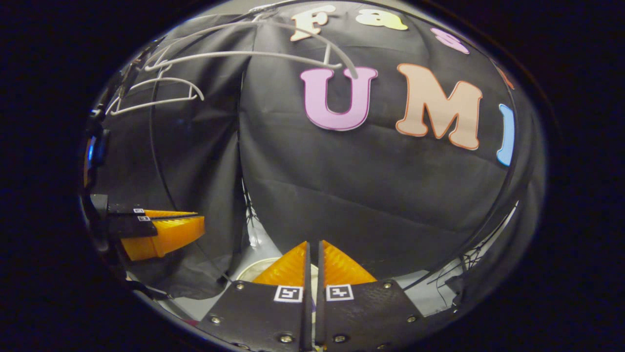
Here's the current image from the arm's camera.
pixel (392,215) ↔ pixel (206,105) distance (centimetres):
93.2
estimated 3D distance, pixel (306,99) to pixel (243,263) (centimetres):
128.1
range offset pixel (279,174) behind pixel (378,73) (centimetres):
30.6
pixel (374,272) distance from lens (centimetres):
69.6
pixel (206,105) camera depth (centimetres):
48.6
